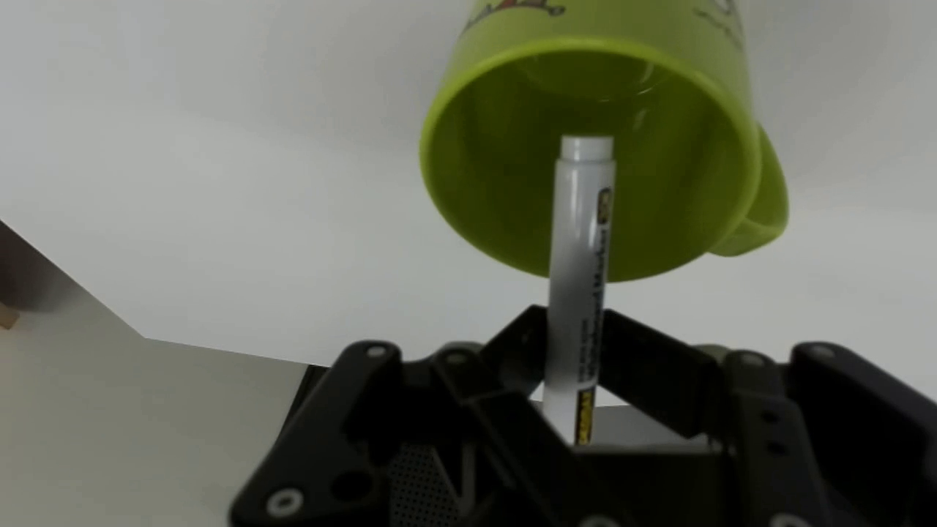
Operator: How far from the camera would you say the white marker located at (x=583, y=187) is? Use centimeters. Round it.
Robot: 13
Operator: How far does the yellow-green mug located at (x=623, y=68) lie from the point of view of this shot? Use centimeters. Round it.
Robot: 20
